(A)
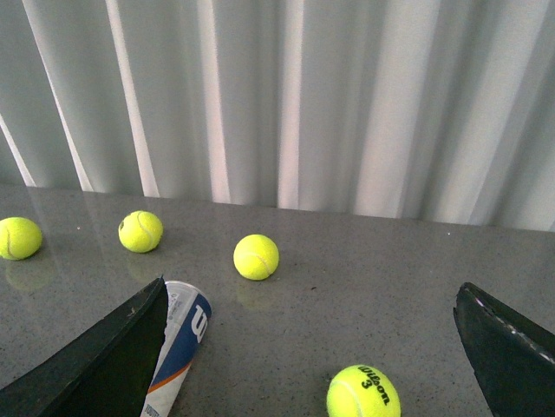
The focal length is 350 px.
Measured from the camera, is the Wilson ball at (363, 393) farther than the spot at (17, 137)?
nope

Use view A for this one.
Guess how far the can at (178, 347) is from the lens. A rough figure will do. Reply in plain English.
The camera is 34 centimeters from the can at (178, 347).

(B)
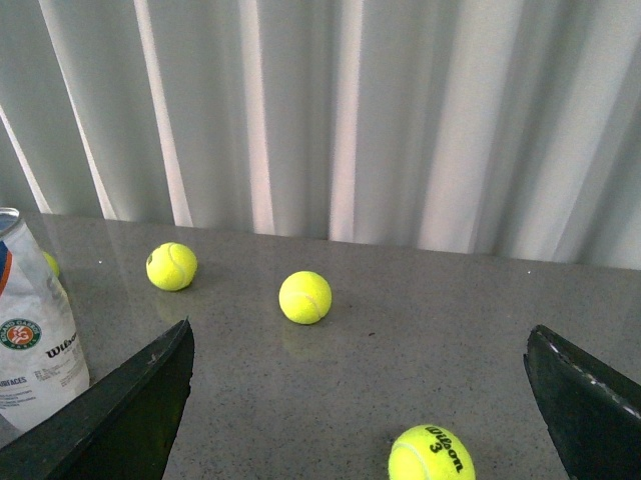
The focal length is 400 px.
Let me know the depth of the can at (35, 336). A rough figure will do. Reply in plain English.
31 centimeters from the camera.

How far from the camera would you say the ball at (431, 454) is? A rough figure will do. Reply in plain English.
29 centimeters.

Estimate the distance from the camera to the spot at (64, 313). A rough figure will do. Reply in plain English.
Roughly 33 centimeters from the viewpoint.

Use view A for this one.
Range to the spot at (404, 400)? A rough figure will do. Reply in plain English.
Roughly 36 centimeters.

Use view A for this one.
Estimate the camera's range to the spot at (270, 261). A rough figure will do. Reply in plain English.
Approximately 51 centimeters.

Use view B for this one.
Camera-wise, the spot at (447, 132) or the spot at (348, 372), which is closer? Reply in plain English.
The spot at (348, 372), I think.

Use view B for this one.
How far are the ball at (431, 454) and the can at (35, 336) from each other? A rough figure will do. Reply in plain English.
approx 32 centimeters

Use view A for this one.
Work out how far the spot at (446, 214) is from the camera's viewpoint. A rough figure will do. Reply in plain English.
Roughly 69 centimeters.

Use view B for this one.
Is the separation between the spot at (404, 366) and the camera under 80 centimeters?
yep

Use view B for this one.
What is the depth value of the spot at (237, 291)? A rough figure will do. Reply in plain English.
Maybe 58 centimeters.

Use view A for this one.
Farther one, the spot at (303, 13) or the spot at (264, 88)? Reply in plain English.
It's the spot at (264, 88).

